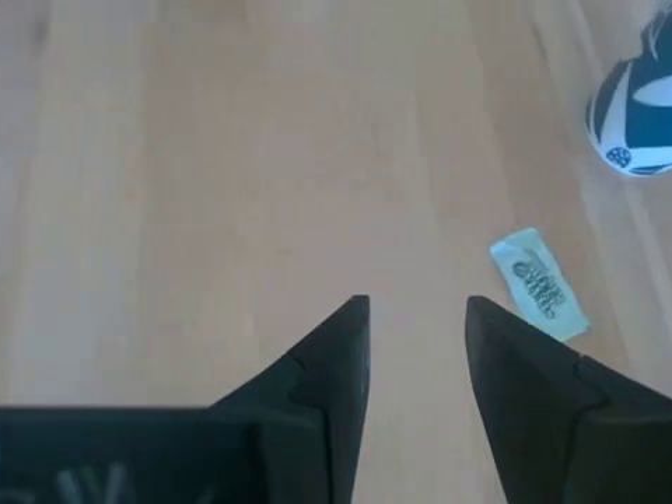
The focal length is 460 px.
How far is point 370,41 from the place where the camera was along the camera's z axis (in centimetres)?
26.6

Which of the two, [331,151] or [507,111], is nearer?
[331,151]

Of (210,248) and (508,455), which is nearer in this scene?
(508,455)

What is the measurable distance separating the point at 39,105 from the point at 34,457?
0.227 m

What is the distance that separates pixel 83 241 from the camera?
202mm

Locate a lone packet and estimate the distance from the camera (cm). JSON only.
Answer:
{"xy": [539, 283], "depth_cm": 23.2}

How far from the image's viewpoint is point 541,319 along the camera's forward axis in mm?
226

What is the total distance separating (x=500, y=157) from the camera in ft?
0.839

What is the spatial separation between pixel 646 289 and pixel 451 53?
7.07 inches

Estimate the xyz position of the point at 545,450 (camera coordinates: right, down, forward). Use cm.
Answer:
(3.1, 2.9, 6.5)

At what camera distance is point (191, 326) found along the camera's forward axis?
19.8 cm

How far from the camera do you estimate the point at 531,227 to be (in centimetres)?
24.3

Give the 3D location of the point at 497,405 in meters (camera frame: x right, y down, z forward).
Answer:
(0.030, 0.028, 0.083)

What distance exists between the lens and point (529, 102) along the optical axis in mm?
273

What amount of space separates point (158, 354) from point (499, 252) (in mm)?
169

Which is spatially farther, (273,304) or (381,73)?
(381,73)

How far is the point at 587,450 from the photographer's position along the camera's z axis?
5.4 cm

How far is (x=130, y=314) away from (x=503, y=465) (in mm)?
163
